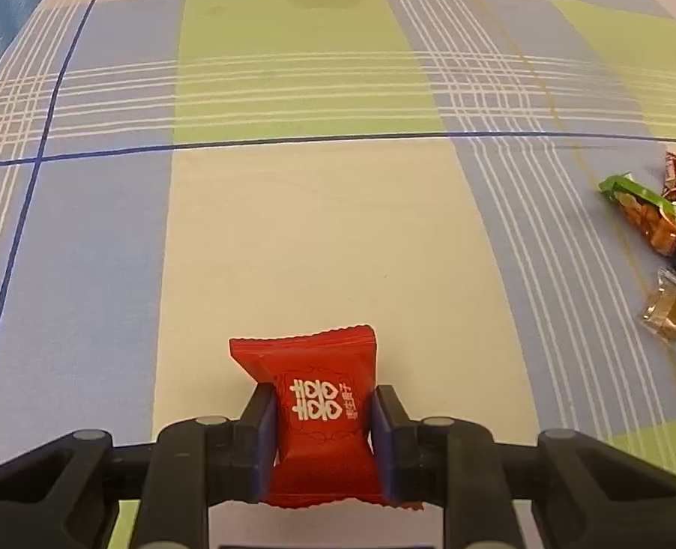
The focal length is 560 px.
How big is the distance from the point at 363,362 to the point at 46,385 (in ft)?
0.427

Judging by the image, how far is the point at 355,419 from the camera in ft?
0.474

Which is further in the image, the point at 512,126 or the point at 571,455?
the point at 512,126

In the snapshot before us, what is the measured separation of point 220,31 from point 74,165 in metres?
0.143

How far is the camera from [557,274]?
245 mm

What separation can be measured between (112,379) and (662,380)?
231 millimetres

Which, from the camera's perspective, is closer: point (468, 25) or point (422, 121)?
point (422, 121)

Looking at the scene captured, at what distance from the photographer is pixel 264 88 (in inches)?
12.13

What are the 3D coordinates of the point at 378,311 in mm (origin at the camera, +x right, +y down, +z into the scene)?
(16, 15, 229)

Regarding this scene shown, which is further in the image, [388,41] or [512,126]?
[388,41]

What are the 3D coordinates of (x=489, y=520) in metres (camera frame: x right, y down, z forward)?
(0.021, 0.033, 0.069)

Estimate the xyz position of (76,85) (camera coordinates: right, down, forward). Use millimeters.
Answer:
(-161, -116, 304)

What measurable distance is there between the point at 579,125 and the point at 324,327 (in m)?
0.207

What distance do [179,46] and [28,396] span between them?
239 mm

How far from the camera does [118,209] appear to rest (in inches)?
9.88

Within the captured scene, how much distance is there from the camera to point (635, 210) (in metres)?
0.260

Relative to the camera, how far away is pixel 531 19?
38.2 centimetres

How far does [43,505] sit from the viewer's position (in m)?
0.067

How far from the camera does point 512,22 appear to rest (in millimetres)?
375

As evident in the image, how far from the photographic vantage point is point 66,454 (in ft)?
0.285

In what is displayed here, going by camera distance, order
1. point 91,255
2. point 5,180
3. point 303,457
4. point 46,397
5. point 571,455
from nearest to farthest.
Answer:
point 571,455, point 303,457, point 46,397, point 91,255, point 5,180

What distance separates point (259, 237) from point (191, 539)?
0.189 meters

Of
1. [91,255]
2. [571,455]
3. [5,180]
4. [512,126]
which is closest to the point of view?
[571,455]
